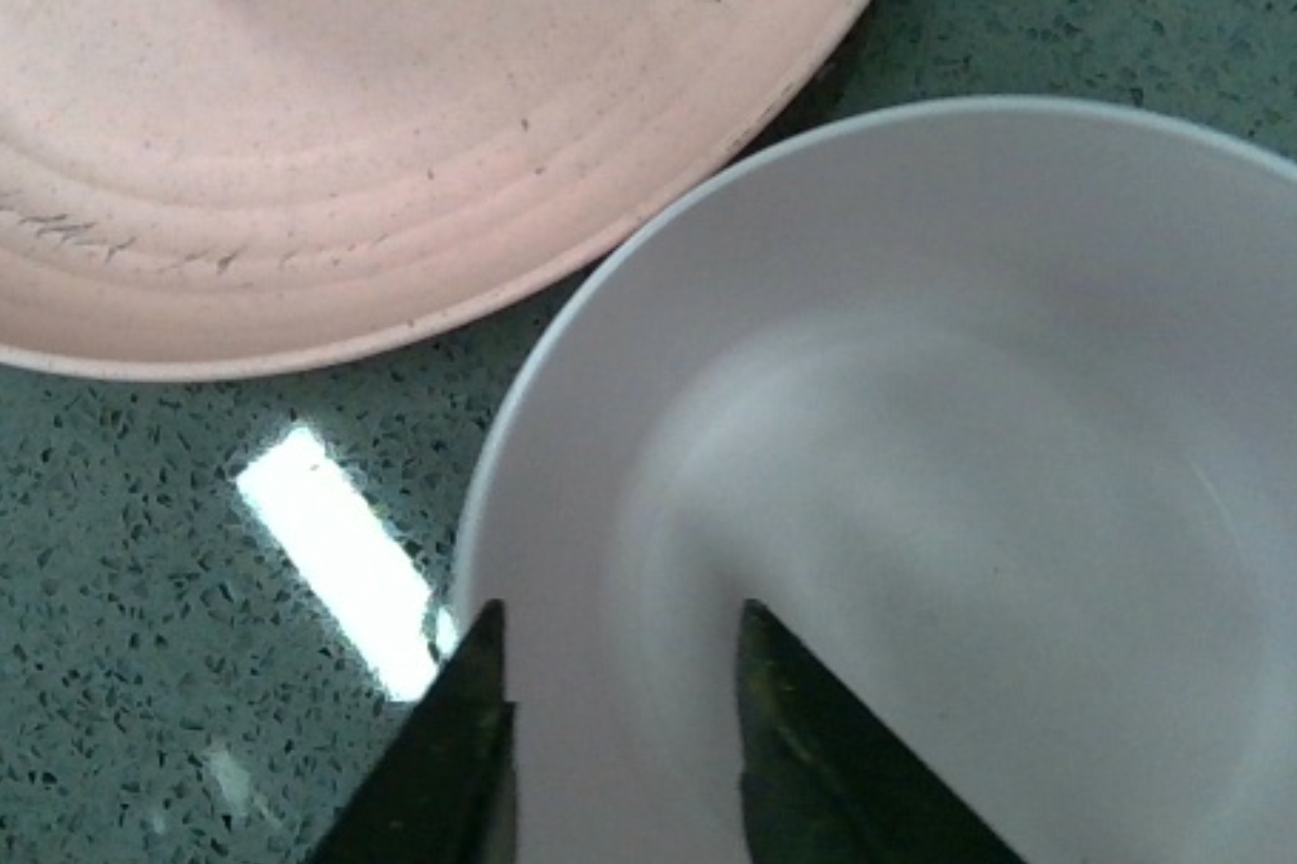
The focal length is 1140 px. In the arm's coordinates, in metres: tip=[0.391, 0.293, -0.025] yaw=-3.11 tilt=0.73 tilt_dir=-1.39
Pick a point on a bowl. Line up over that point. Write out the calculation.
Bowl: pixel (1019, 508)
Where the gripper would land: (614, 622)
Error right in the picture ≈ 0.058 m
Error up in the picture ≈ 0.016 m
Picture right, in the arm's axes = (cos(yaw), sin(yaw)) = (cos(-3.11), sin(-3.11)) = (-1.000, -0.032)
Picture up, in the arm's axes = (-sin(yaw), cos(yaw)) = (0.032, -1.000)
Move = error right · picture right + error up · picture up = 0.058 · (-1.000, -0.032) + 0.016 · (0.032, -1.000) = (-0.057, -0.018) m
Target = tip + move = (0.391, 0.293) + (-0.057, -0.018) = (0.334, 0.275) m
Distance to move = √((-0.057)² + (-0.018)²) = 0.060 m
Lined up before moving (within 0.02 m)? 0.060 ≥ 0.02, so no
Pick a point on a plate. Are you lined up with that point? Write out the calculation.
Plate: pixel (303, 75)
Where the gripper would land: (614, 622)
Error right in the picture ≈ -0.049 m
Error up in the picture ≈ 0.085 m
Picture right, in the arm's axes = (cos(yaw), sin(yaw)) = (cos(-3.11), sin(-3.11)) = (-1.000, -0.032)
Picture up, in the arm's axes = (-sin(yaw), cos(yaw)) = (0.032, -1.000)
Move = error right · picture right + error up · picture up = -0.049 · (-1.000, -0.032) + 0.085 · (0.032, -1.000) = (0.052, -0.083) m
Target = tip + move = (0.391, 0.293) + (0.052, -0.083) = (0.443, 0.210) m
Distance to move = √(0.052² + (-0.083)²) = 0.098 m
Lined up (within 0.02 m)? 0.098 ≥ 0.02, so no
